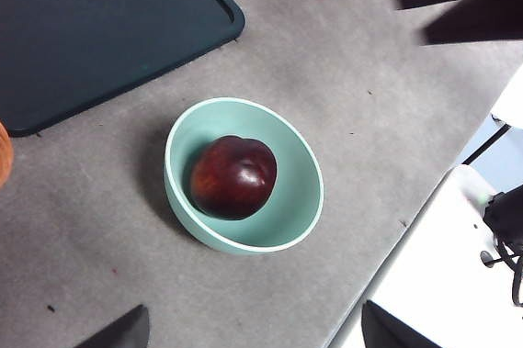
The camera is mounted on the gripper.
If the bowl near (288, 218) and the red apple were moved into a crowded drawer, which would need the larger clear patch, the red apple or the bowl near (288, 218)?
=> the bowl
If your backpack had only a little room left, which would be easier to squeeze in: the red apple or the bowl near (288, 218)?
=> the red apple
